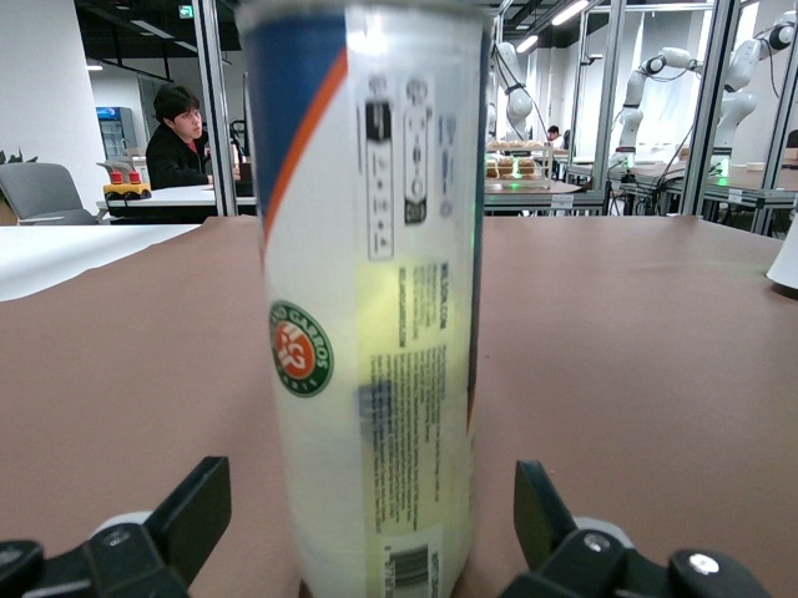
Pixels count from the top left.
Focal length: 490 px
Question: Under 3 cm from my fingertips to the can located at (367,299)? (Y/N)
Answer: N

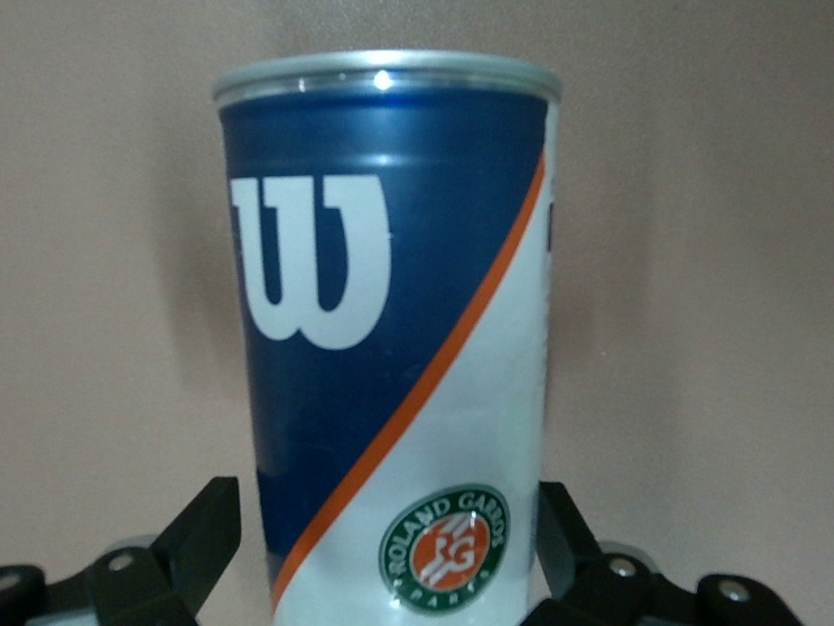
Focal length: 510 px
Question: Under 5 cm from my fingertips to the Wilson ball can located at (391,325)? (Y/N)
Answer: N

